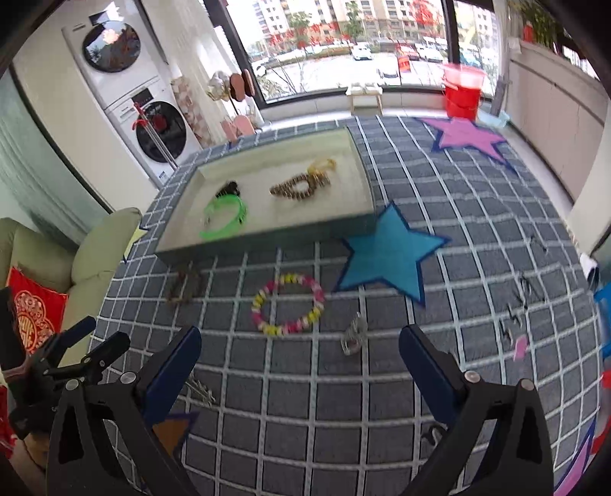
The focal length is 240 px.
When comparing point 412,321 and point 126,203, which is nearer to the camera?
point 412,321

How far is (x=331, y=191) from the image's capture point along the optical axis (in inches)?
11.65

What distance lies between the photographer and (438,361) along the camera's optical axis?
0.069 meters

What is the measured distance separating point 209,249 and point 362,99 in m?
1.822

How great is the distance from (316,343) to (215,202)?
9.81 inches

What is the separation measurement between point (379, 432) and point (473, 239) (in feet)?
0.703

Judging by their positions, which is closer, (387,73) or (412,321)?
(412,321)

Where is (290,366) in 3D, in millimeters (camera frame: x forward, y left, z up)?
(191, 8, -93)

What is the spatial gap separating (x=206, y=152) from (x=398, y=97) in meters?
1.772

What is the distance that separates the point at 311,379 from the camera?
180 mm

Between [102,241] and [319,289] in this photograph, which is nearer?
[319,289]

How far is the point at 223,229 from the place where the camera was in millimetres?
288

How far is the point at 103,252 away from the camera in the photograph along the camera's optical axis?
1.805 feet

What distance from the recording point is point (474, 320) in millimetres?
163

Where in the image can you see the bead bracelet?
(287, 305)

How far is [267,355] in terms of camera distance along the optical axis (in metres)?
0.201

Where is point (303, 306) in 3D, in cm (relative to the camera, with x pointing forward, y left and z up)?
(22.1, -0.4, -4.4)

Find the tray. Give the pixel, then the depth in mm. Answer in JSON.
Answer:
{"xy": [267, 239], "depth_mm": 253}

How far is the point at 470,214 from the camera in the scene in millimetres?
222
